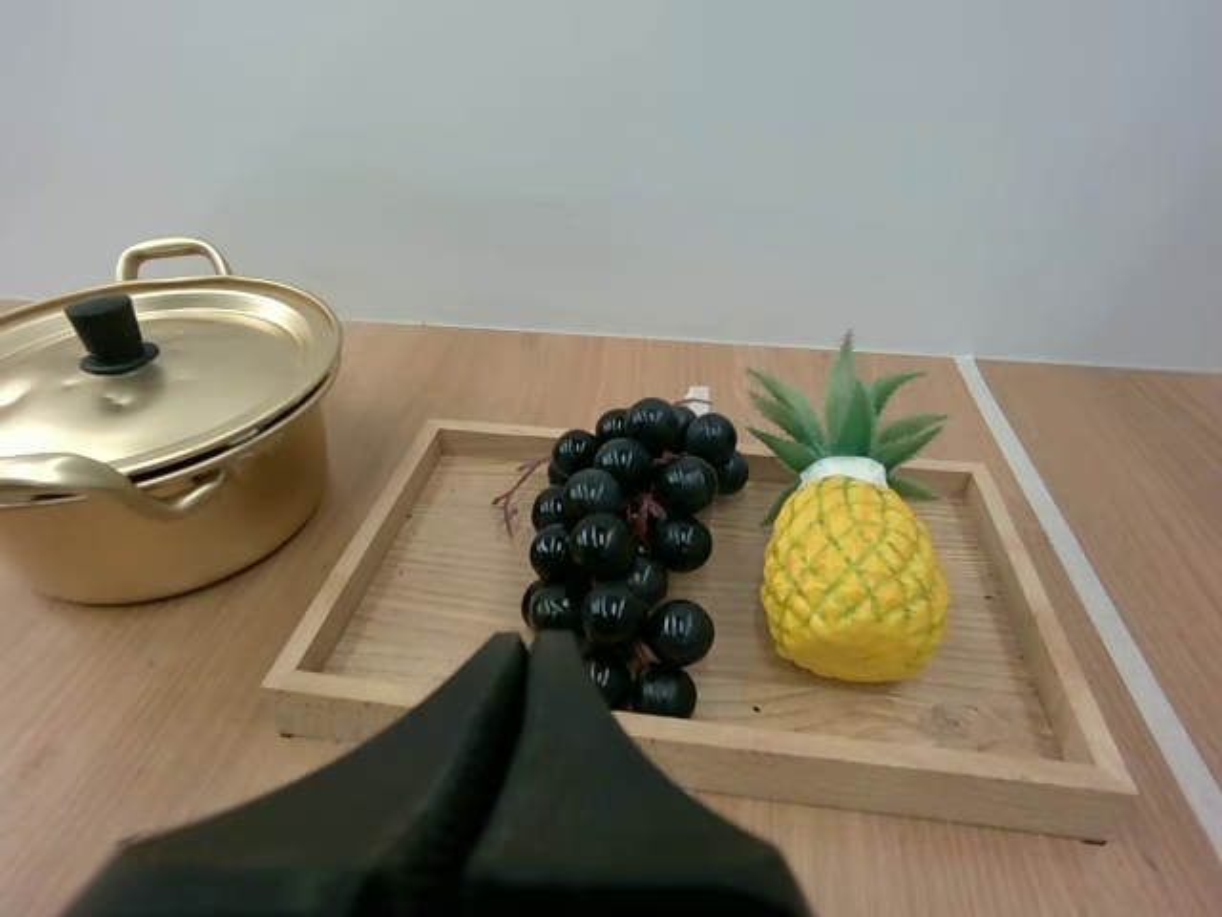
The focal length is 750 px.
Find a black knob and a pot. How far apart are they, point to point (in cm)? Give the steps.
Black knob: at (104, 319), depth ≈ 28.1 cm
Pot: at (163, 459), depth ≈ 24.8 cm
Offset across the image ≈ 6.9 cm
Depth offset = 28.1 − 24.8 = 3.3 cm
Straight-line distance = √(offset across the image² + depth offset²) = √(6.9² + 3.3²) = 7.6 cm
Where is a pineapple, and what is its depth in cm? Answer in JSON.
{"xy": [854, 597], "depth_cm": 22.2}
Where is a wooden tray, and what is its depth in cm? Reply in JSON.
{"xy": [990, 740], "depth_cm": 23.8}
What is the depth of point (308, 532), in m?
0.33
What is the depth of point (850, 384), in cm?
29.1
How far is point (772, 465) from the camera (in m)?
0.34
